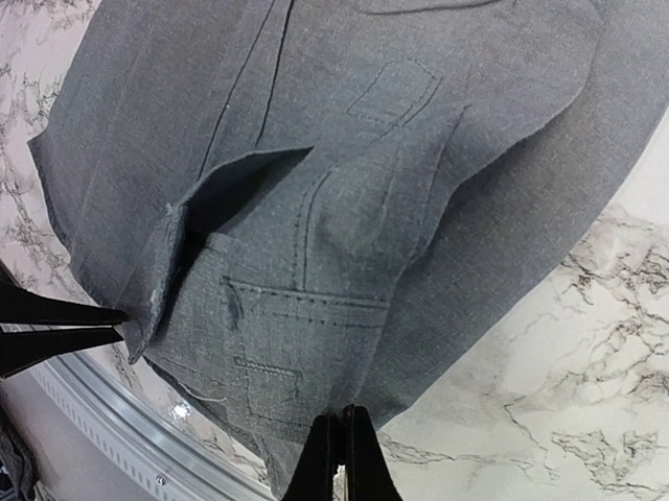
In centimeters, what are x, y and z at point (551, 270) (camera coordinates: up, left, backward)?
(-0.9, -8.9, -12.3)

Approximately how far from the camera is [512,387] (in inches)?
5.45

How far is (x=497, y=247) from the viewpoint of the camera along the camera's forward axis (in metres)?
0.129

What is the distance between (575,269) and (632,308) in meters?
0.035

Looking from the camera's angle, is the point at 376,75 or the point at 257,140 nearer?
the point at 376,75

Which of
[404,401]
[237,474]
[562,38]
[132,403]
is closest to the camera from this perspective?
[562,38]

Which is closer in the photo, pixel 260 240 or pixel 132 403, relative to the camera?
pixel 260 240

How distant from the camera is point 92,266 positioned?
0.231 m

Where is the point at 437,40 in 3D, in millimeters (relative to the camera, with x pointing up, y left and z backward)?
(84, -45, -124)

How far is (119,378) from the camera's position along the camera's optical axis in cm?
24.0

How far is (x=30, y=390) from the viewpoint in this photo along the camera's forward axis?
34.4 cm

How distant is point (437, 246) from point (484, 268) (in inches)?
0.82

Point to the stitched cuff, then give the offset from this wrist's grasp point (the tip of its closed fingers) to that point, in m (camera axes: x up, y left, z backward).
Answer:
(274, 344), offset (0.026, 0.015, 0.002)

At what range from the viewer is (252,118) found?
0.534ft

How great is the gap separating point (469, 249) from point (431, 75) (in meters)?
0.070

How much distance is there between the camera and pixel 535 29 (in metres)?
0.110

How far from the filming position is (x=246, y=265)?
0.302 ft

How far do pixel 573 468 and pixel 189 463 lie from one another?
255 mm
